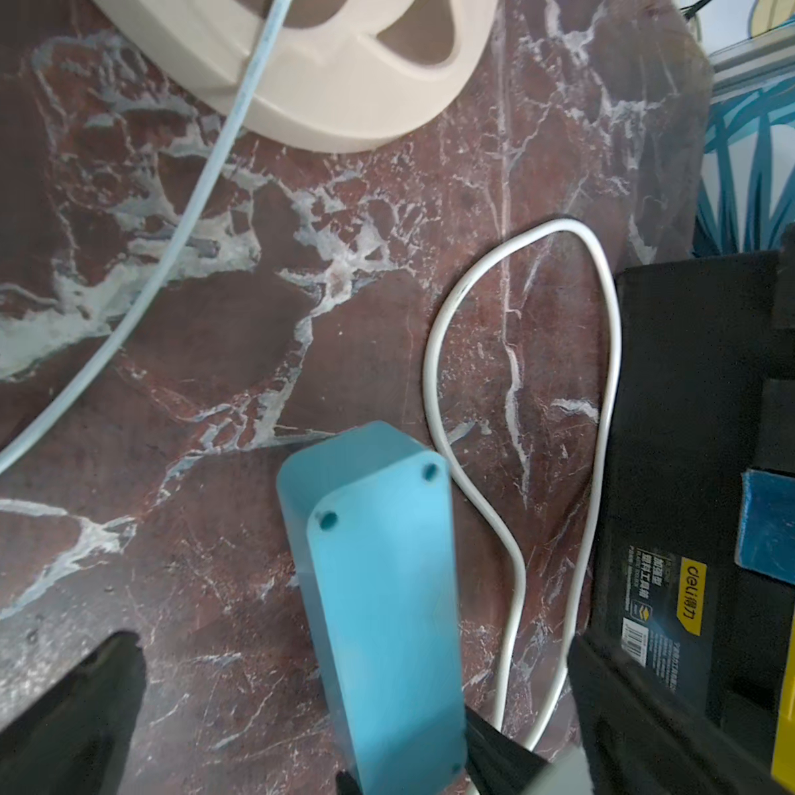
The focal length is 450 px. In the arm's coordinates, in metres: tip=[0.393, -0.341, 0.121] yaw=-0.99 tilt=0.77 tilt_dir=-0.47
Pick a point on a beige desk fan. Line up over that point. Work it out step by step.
Beige desk fan: at (371, 64)
Where the gripper would land: (188, 513)
Gap right in the picture ~ 0.068 m
Gap up in the picture ~ 0.160 m
Picture right, in the arm's axes = (cos(yaw), sin(yaw)) = (cos(-0.99), sin(-0.99)) = (0.549, -0.836)
Picture up, in the arm's axes = (-sin(yaw), cos(yaw)) = (0.836, 0.549)
Move = gap right * picture right + gap up * picture up = 0.068 * (0.549, -0.836) + 0.160 * (0.836, 0.549) = (0.171, 0.031) m
Goal = tip + move = (0.393, -0.341) + (0.171, 0.031) = (0.564, -0.310) m
Length of the move = sqrt(0.171**2 + 0.031**2) = 0.174 m
Lined up before the move (within 0.02 m)? 0.174 >= 0.02, so no
